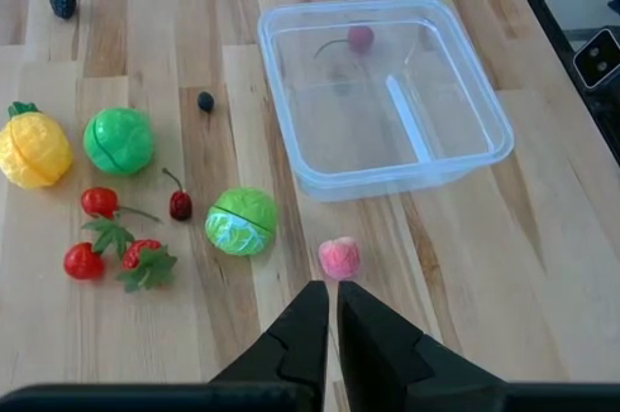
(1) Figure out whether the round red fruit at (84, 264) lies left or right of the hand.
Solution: Left.
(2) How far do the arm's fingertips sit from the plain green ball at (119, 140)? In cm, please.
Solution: 25.5 cm.
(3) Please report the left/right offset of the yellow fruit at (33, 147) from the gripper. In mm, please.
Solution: Left: 202 mm.
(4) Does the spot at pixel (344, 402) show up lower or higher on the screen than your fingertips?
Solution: Lower.
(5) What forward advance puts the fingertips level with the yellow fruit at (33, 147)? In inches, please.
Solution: 7.7 in.
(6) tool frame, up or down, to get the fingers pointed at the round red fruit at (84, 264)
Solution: Down.
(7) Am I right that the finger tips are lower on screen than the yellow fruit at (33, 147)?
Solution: Yes.
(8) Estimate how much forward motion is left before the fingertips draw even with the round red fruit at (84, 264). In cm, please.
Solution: 16.2 cm.
